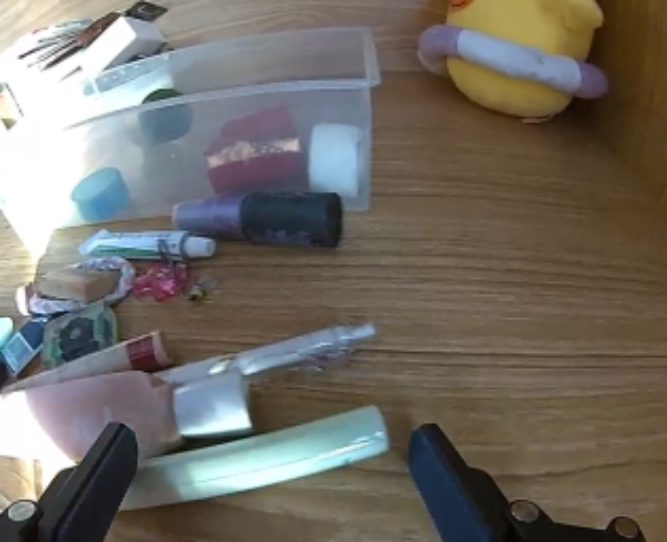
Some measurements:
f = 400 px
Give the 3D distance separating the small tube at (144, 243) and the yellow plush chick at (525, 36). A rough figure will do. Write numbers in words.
Twenty-eight centimetres.
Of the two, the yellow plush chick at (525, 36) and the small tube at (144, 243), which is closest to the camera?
The small tube.
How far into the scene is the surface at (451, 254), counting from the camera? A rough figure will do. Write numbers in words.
Eighteen centimetres.
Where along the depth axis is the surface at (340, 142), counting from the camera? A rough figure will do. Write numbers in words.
Eighteen centimetres.
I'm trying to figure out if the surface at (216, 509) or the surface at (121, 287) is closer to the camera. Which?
The surface at (216, 509).
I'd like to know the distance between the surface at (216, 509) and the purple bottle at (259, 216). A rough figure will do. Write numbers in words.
Thirteen centimetres.
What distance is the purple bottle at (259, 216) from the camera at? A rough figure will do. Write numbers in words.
Eighteen centimetres.
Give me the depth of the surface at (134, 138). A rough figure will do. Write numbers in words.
Eighteen centimetres.
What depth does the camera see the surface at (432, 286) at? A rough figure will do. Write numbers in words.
Seventeen centimetres.
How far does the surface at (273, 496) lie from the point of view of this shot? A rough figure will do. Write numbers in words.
Eleven centimetres.
